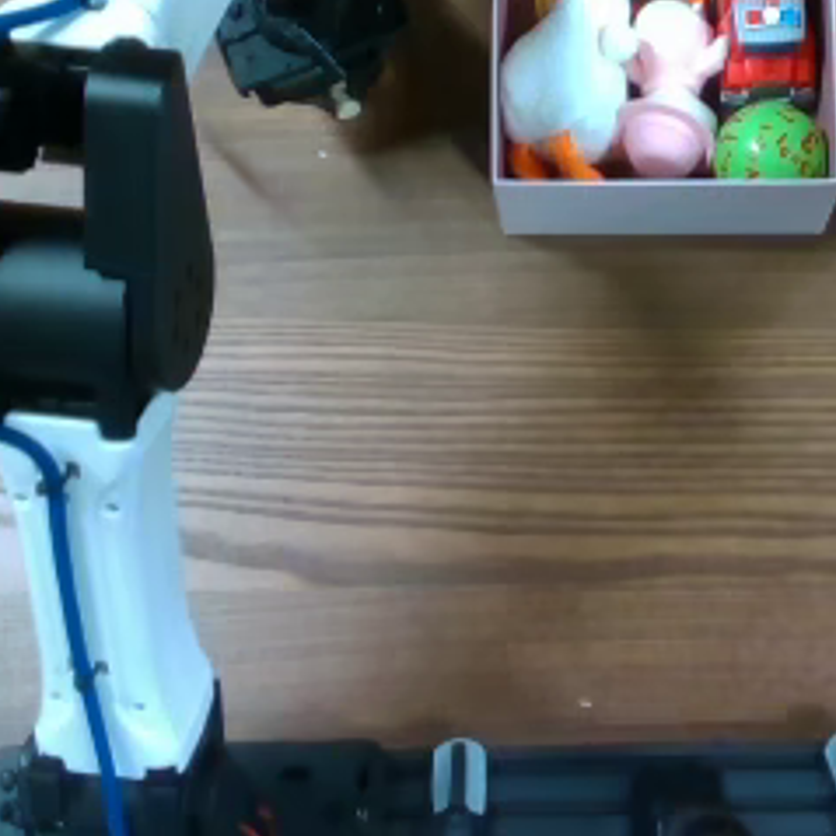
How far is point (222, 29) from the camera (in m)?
0.858
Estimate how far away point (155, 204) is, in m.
0.529
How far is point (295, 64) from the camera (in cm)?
84.7
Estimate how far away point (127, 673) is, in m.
0.639
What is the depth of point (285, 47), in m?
0.841
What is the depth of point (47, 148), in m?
0.570
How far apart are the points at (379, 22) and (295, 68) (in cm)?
5.1
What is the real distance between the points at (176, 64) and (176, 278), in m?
0.075
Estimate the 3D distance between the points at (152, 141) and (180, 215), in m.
0.034
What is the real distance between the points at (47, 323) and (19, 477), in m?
0.078
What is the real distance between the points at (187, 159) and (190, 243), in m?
0.032
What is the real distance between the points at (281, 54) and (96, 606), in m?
0.333
